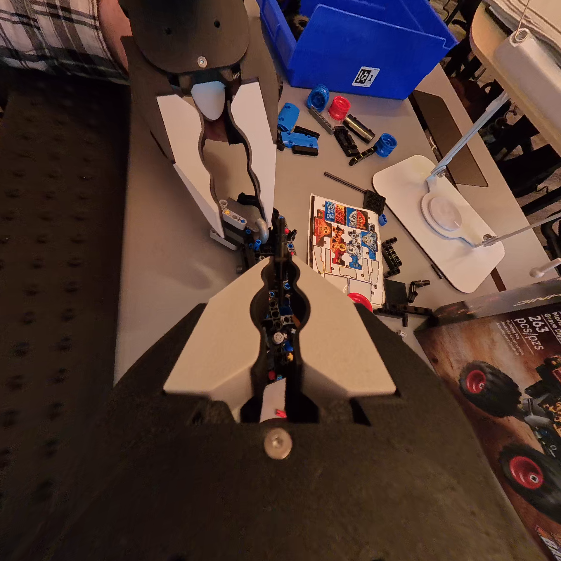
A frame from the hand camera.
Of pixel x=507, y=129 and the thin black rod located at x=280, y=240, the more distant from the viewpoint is pixel x=507, y=129.
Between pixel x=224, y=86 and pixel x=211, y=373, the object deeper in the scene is pixel x=224, y=86.
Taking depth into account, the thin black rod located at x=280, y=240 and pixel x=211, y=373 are 0.100 meters apart.
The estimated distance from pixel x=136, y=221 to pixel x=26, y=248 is 0.083 meters.
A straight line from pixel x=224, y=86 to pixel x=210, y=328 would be 0.183 meters long.
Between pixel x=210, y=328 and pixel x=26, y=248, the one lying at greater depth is pixel x=26, y=248.
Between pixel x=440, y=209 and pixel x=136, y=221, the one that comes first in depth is pixel x=136, y=221.
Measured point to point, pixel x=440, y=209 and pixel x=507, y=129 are 2.209 meters apart.
